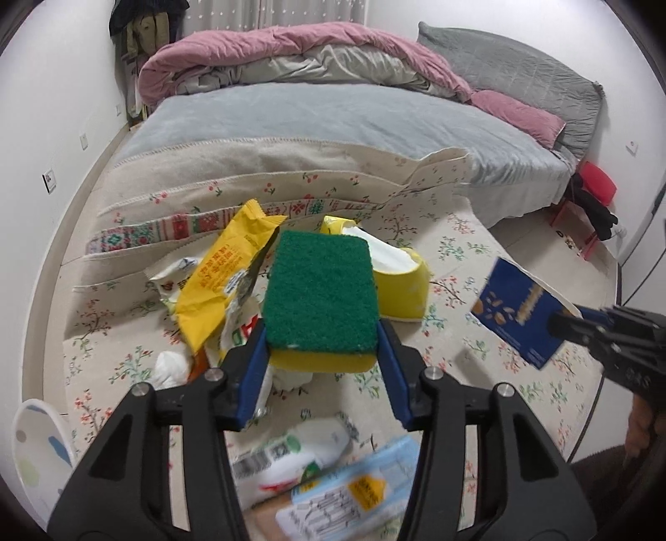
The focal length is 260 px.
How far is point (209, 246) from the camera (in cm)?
22.2
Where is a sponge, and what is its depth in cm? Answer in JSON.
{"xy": [320, 298], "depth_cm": 12.7}
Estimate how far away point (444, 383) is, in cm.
6.9
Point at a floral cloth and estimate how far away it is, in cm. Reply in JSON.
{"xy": [457, 366], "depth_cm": 21.2}
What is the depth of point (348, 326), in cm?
11.7
